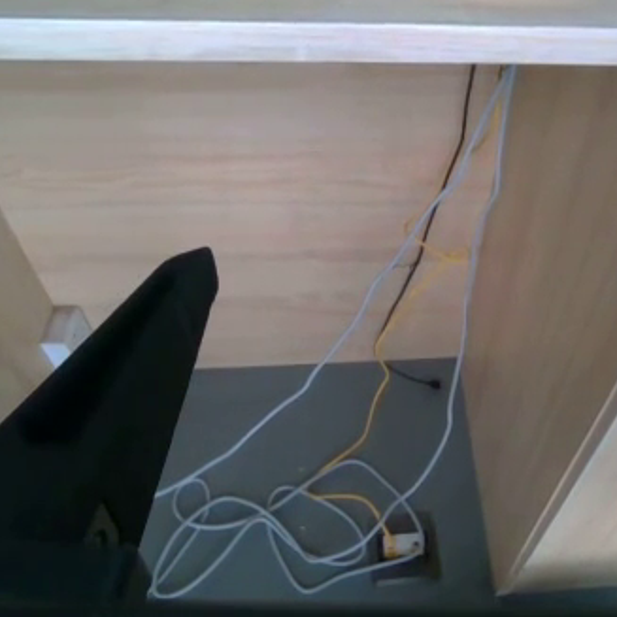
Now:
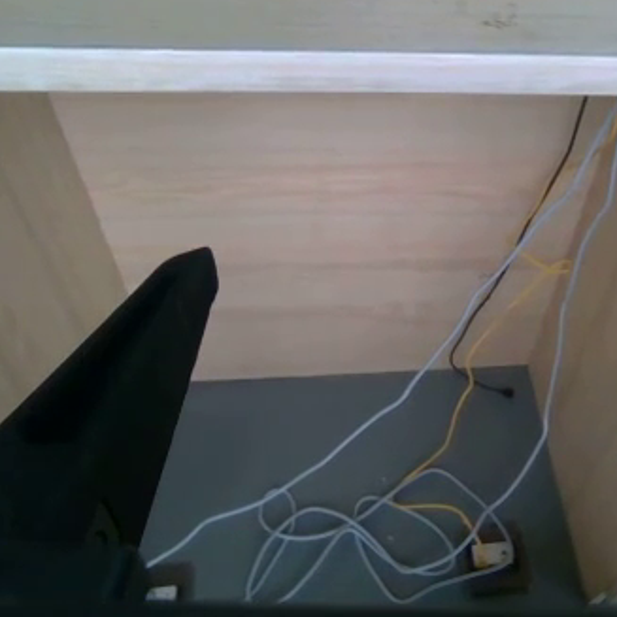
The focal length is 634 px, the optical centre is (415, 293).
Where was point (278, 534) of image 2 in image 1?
[189, 523]
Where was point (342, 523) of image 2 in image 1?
[254, 513]
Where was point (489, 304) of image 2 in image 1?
[408, 295]
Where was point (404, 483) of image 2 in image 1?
[321, 474]
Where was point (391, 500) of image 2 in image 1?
[306, 490]
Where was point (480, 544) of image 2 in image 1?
[389, 534]
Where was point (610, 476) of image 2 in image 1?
[508, 467]
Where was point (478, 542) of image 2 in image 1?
[386, 532]
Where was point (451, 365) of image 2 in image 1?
[374, 356]
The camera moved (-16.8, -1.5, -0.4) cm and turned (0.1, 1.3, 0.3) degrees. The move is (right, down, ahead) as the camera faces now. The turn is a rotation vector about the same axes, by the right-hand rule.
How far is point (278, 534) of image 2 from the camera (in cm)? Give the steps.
In image 1: (189, 523)
Lens distortion: small
With the camera's turn undone = (189, 523) rotated by (-0.1, -1.3, -0.3) degrees = (174, 527)
Parallax in x = 174 − 278 = -104 px
Pixels from centre = 174 − 415 = -241 px
Depth = (focal length × move right − pixels from centre × move ahead) ÷ parallax = (634 × (-16.8) − (-241) × (-0.4)) ÷ (-104) = (-10651.2 − 96.4) ÷ (-104) = -10747.6 ÷ (-104) = 103.3 cm
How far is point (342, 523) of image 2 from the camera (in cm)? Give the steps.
In image 1: (254, 513)
Lens distortion: small
With the camera's turn undone = (254, 513) rotated by (-0.1, -1.3, -0.3) degrees = (240, 516)
Parallax in x = 240 − 342 = -102 px
Pixels from centre = 240 − 415 = -175 px
Depth = (focal length × move right − pixels from centre × move ahead) ÷ parallax = (634 × (-16.8) − (-175) × (-0.4)) ÷ (-102) = (-10651.2 − 70) ÷ (-102) = -10721.2 ÷ (-102) = 105.1 cm
